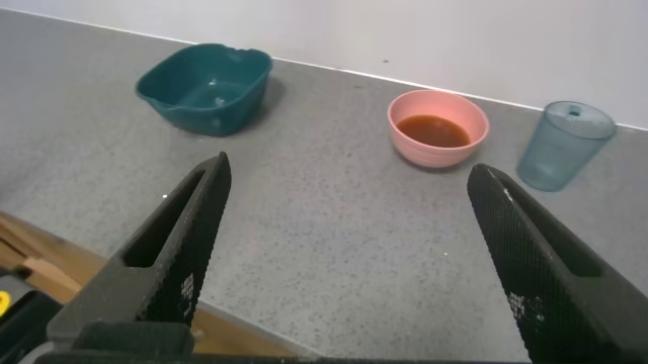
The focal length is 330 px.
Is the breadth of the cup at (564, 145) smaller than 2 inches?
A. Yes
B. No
B
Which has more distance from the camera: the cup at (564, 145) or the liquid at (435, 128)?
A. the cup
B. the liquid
B
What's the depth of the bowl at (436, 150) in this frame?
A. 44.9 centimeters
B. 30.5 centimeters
A
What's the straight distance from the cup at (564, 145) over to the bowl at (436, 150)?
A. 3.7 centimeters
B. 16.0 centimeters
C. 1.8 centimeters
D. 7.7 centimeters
B
